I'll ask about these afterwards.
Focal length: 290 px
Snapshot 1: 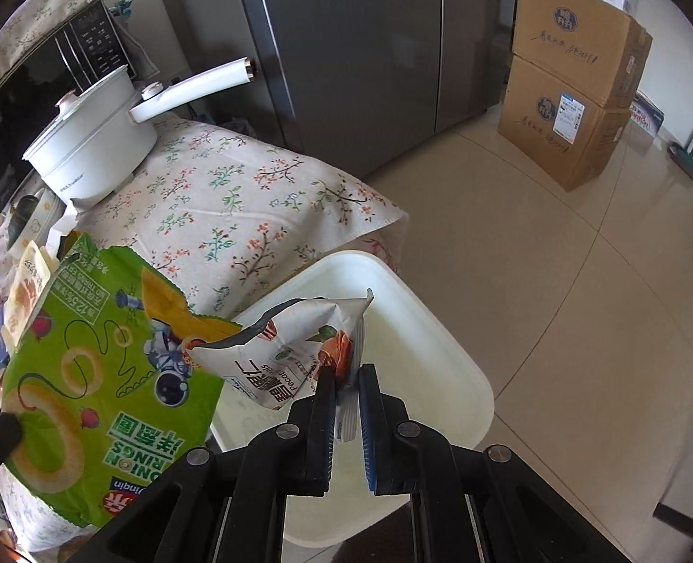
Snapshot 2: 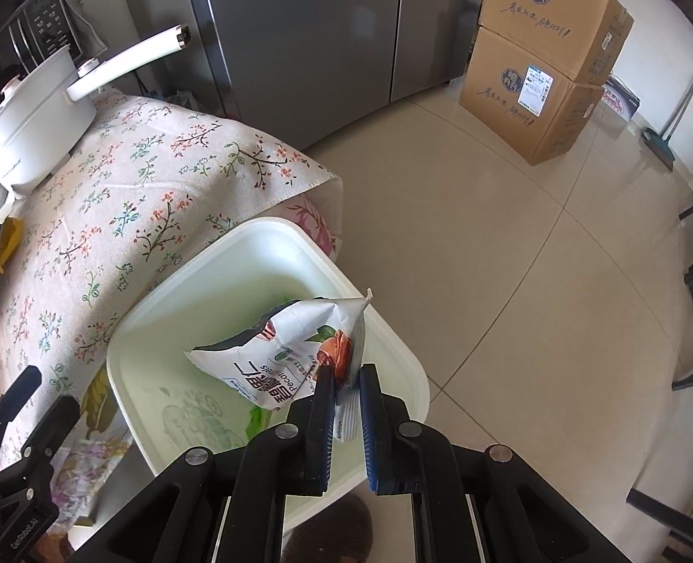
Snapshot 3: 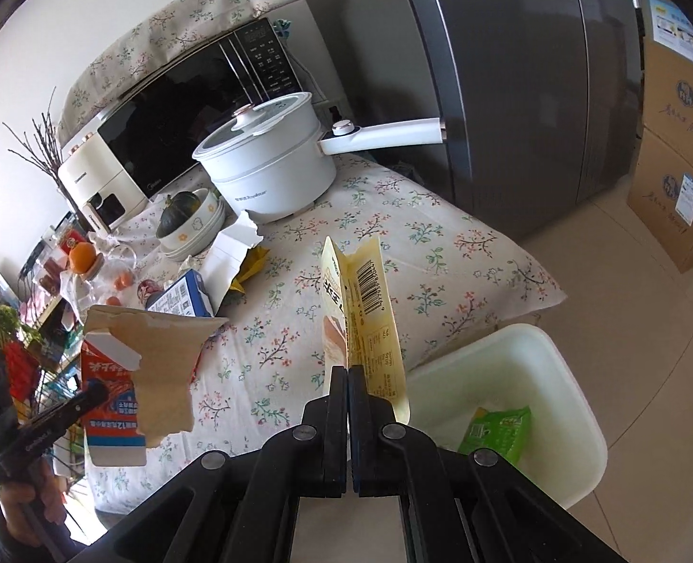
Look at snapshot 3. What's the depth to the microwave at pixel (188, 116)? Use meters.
0.507 metres
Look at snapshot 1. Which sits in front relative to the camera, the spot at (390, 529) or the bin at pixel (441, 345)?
the bin at pixel (441, 345)
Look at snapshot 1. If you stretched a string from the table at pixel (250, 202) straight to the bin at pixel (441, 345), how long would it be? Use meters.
0.229 metres
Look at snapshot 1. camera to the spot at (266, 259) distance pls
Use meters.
0.258 metres
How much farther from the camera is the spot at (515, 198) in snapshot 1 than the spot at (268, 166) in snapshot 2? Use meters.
0.400 metres
